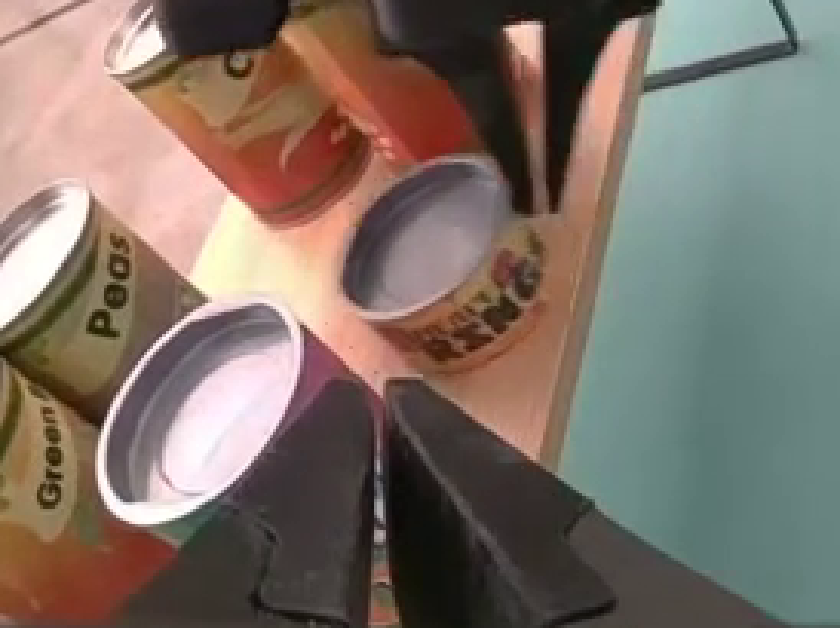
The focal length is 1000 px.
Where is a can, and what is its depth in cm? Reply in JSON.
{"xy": [442, 255], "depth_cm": 31.2}
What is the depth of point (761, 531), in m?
0.369
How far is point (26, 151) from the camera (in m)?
3.634
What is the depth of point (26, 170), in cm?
352.8
